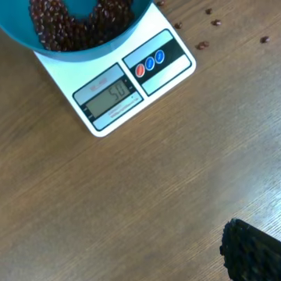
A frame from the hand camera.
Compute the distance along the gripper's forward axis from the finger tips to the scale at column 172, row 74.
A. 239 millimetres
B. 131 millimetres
A. 239 millimetres
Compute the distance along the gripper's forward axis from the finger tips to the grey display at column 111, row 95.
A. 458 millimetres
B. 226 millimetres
B. 226 millimetres
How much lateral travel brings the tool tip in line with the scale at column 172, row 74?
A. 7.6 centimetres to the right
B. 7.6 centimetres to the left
A. 7.6 centimetres to the right
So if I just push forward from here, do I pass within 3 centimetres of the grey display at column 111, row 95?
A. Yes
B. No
A. Yes
